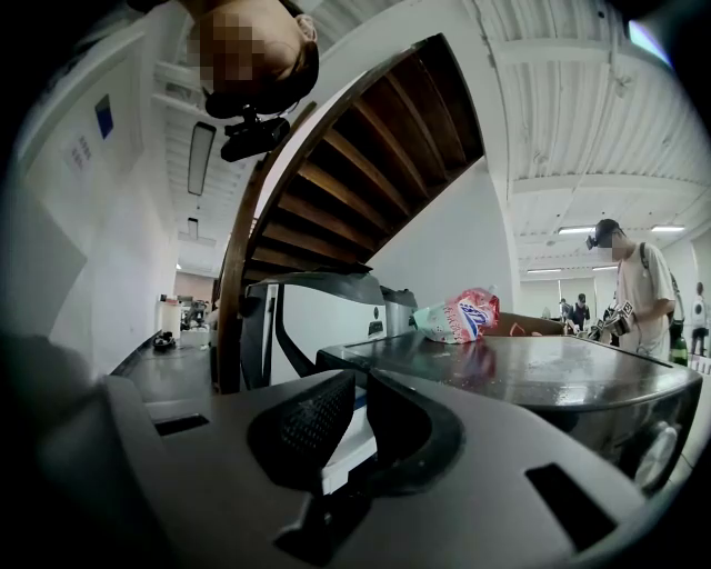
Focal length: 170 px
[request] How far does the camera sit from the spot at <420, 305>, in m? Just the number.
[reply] 1.713
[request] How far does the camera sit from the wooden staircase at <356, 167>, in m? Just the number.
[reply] 1.169
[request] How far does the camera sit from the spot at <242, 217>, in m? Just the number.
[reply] 1.428
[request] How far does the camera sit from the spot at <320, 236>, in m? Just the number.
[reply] 1.717
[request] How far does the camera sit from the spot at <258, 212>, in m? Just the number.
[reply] 1.548
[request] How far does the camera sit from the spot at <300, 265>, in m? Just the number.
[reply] 1.828
